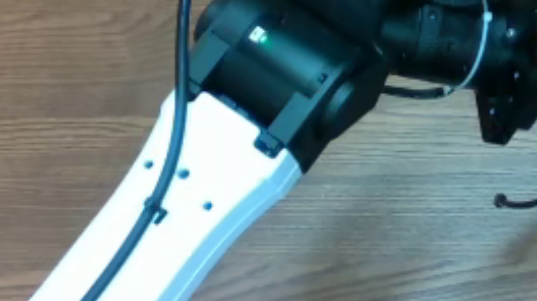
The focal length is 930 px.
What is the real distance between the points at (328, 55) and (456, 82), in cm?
11.2
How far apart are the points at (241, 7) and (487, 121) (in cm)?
16.5
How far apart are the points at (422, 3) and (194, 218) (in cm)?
17.0
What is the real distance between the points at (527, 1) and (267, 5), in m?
0.15
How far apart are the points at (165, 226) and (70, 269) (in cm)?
4.6
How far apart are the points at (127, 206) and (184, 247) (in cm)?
3.2
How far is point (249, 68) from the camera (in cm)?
42.8
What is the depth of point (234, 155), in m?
0.42
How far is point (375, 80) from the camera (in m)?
0.45
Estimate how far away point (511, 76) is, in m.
0.51
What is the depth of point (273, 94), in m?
0.42
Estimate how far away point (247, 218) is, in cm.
44.0
